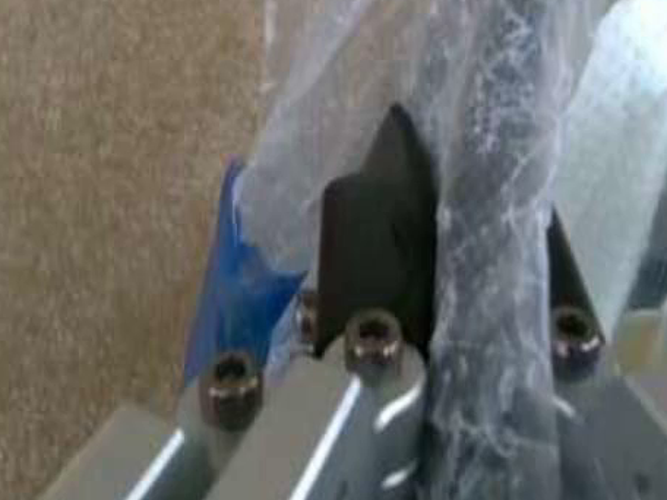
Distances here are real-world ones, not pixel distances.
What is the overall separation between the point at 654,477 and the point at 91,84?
38.0cm

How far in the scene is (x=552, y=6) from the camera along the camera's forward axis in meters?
0.105

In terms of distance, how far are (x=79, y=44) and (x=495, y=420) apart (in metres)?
0.376

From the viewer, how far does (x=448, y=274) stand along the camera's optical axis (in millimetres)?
103

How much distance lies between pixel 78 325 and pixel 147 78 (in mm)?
114

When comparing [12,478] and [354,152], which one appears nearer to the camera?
[354,152]

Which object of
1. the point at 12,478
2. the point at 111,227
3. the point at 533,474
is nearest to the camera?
the point at 533,474

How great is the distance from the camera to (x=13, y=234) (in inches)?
14.88

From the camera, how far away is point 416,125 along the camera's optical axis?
124 mm

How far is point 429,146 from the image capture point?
0.392 ft

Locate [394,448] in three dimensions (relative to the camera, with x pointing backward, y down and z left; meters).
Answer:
(-0.097, 0.019, -0.008)

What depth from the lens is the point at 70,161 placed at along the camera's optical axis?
0.394m

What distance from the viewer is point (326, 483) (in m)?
0.083

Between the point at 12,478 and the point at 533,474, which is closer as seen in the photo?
the point at 533,474

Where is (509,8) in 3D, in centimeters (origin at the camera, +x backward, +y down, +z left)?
(-10.6, -2.8, -2.7)

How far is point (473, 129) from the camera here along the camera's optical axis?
0.105 meters

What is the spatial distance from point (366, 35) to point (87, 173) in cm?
29.2

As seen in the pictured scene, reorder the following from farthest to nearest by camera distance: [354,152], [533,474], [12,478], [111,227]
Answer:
[111,227] → [12,478] → [354,152] → [533,474]

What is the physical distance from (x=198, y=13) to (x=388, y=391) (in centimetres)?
36.9

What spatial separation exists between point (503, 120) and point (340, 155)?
4.7 cm

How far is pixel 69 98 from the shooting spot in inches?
15.90

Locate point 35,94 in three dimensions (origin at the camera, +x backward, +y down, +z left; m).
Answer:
(-0.401, -0.066, 0.165)
